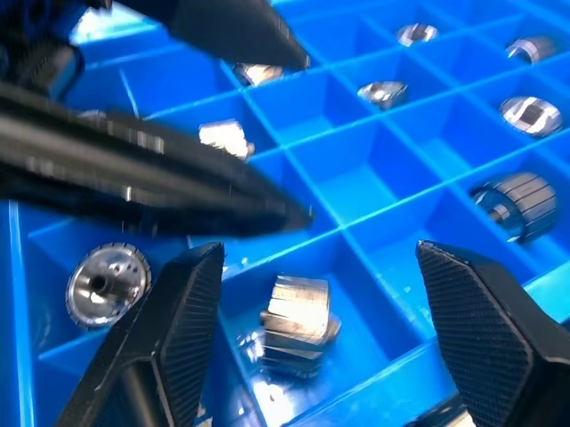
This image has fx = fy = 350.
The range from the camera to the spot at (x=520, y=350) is 6 cm.
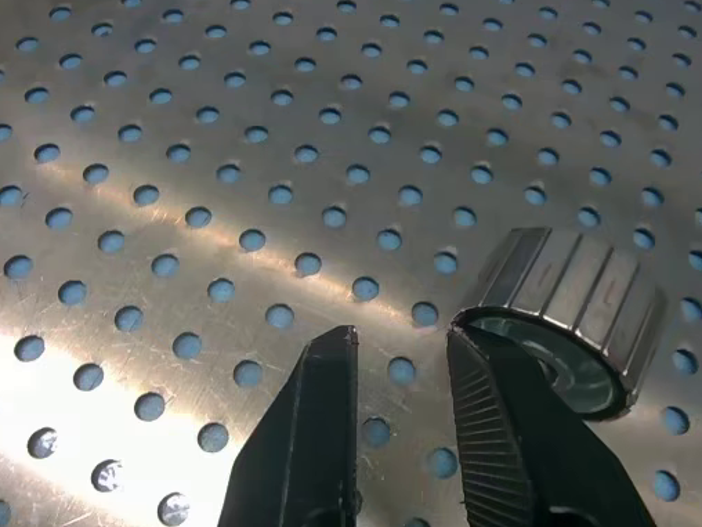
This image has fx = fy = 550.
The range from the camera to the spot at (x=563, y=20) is 20 cm.
